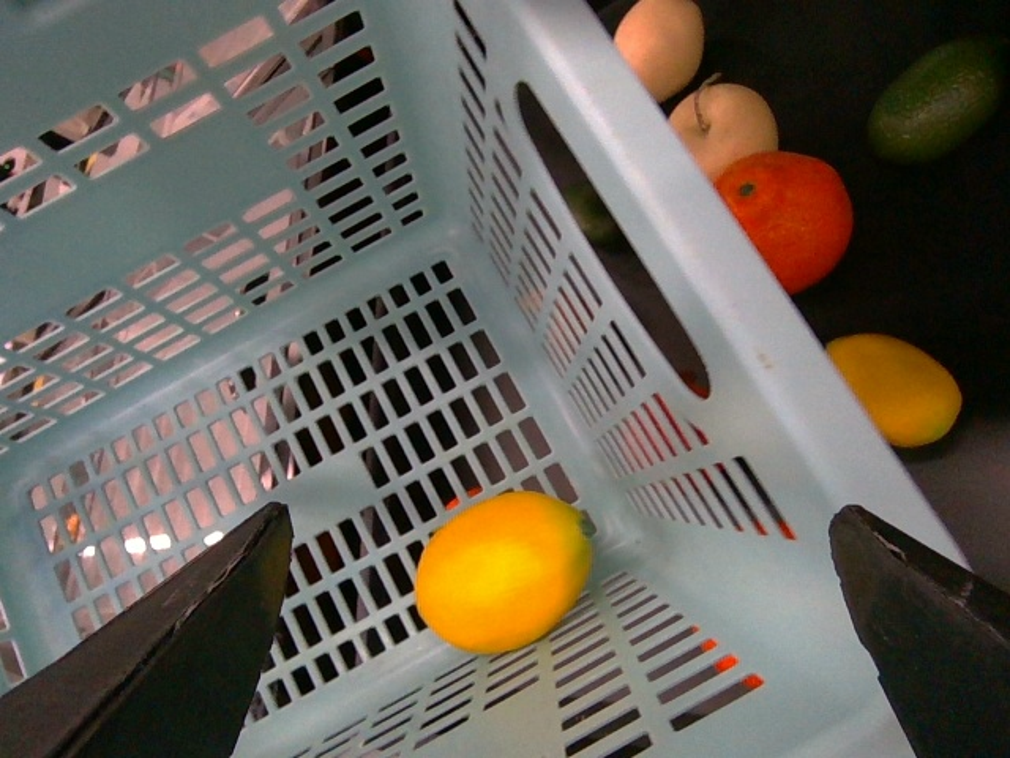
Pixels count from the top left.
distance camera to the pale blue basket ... 0.294 metres
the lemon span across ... 0.083 metres
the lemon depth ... 0.268 metres
